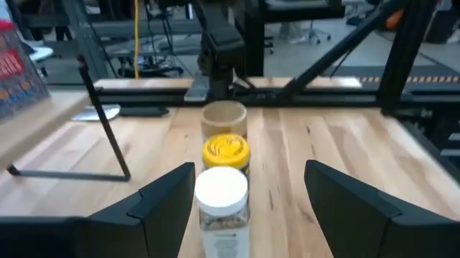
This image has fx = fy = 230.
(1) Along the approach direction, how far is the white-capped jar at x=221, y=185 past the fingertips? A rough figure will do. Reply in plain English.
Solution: Still 77 millimeters.
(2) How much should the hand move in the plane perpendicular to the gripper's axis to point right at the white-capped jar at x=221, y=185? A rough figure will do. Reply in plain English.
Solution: Roughly 20 millimeters to the left and 57 millimeters down.
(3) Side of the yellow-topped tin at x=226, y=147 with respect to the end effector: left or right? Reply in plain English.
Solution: left
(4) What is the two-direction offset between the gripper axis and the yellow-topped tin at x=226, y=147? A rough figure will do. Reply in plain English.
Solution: In the gripper's own frame, pointing the fingers straight at the yellow-topped tin at x=226, y=147 calls for a shift of 17 millimeters to the left and 42 millimeters down.
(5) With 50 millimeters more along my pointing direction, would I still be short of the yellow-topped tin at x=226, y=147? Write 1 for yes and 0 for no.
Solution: 1
